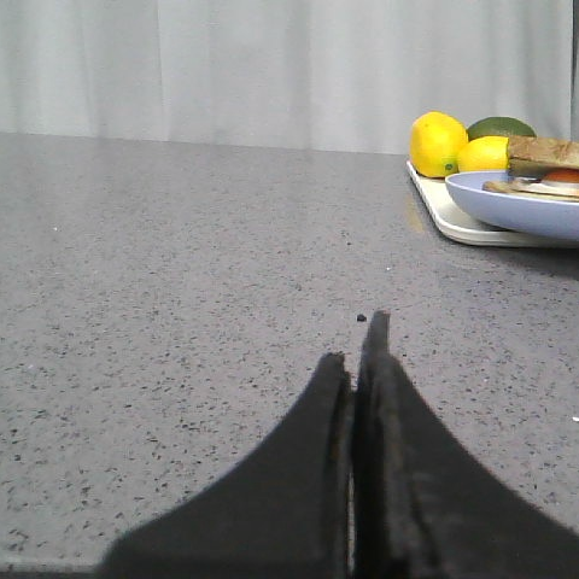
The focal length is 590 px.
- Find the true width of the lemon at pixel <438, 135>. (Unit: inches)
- 2.4 inches
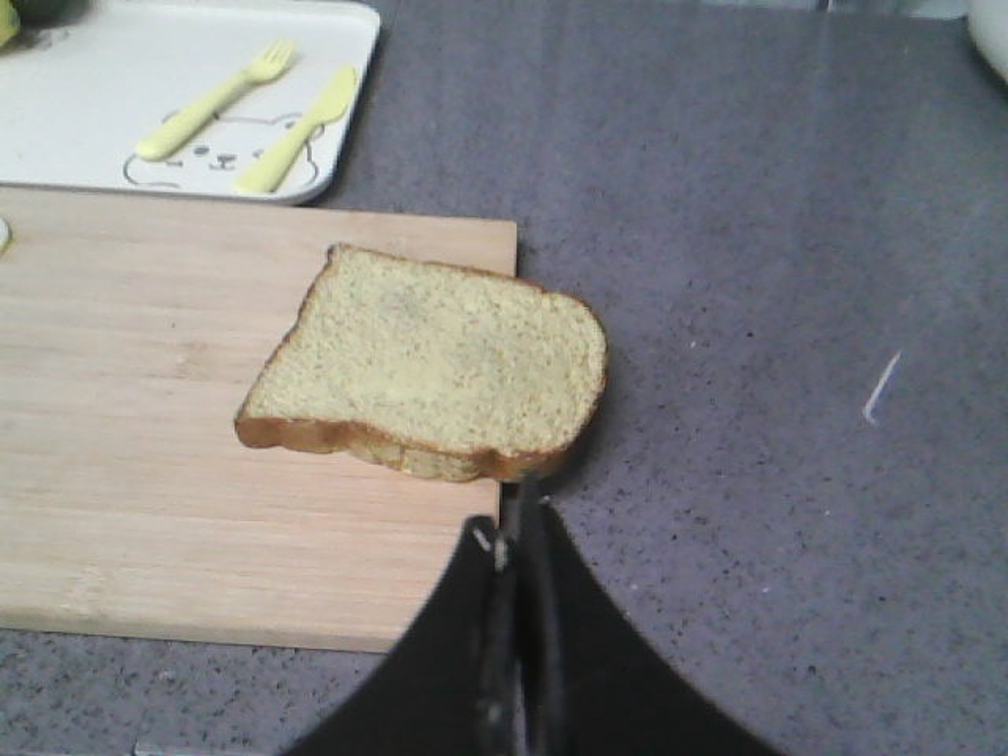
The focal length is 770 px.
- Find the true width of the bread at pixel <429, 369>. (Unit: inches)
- 5.4 inches
